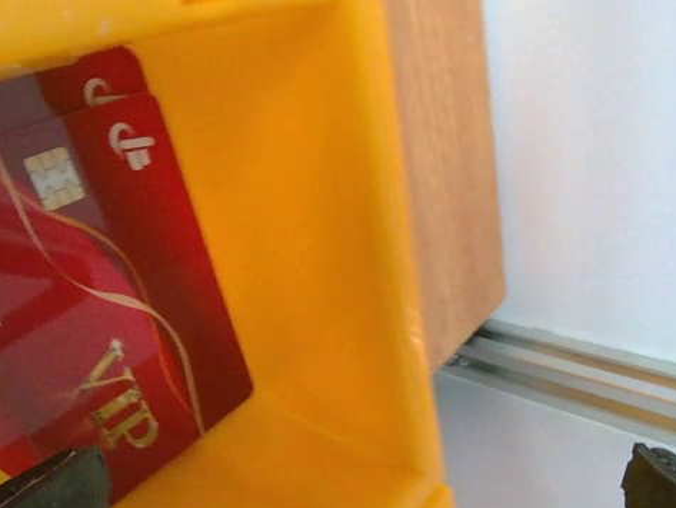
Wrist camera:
1. How far does the yellow bin at pixel (322,369) lie from the point of view of this shot?
A) 229 mm
B) 407 mm
C) 128 mm
D) 726 mm
C) 128 mm
2. The metal rail at pixel (622,385) to the yellow bin at pixel (322,369), how far?
A) 453 mm
B) 949 mm
C) 216 mm
C) 216 mm
3. need distance the surface at (476,160) to the surface at (229,324)
A) 408 mm
B) 625 mm
C) 266 mm
D) 173 mm
D) 173 mm
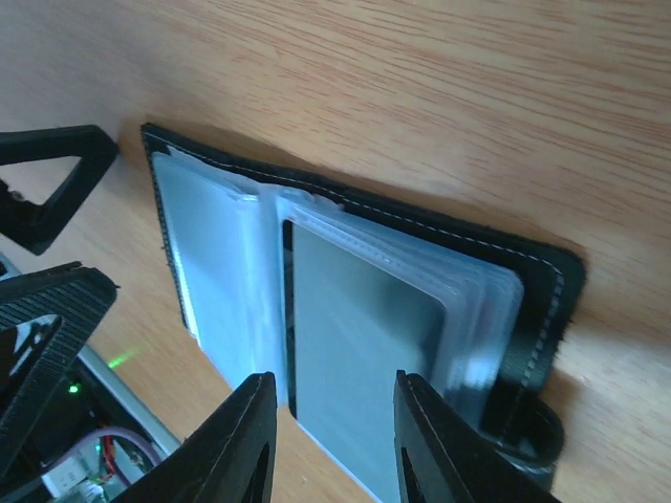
4. How far does the grey-looking card at pixel (356,346) lie from the point of view of this shot?
A) 189 mm
B) 113 mm
C) 68 mm
B) 113 mm
5. The grey-looking card at pixel (356,346) to the surface at (312,186), how far?
A) 46 mm
B) 28 mm
A) 46 mm
6. need distance the surface at (303,34) to the surface at (492,144)
A) 91 mm
B) 155 mm
C) 263 mm
D) 54 mm
D) 54 mm
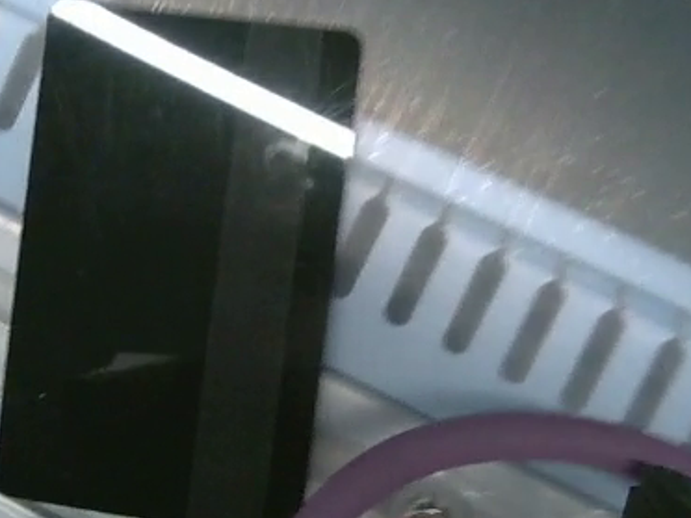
7. How far does the surface at (49,88) lie from the point of view of this shot?
A) 379 mm
B) 176 mm
C) 120 mm
D) 258 mm
C) 120 mm
8. The surface at (428,164) to the surface at (342,60), how far?
A) 22 mm
B) 10 mm
C) 49 mm
A) 22 mm
9. need distance the surface at (290,19) to the surface at (49,88)
A) 25 mm
B) 43 mm
B) 43 mm
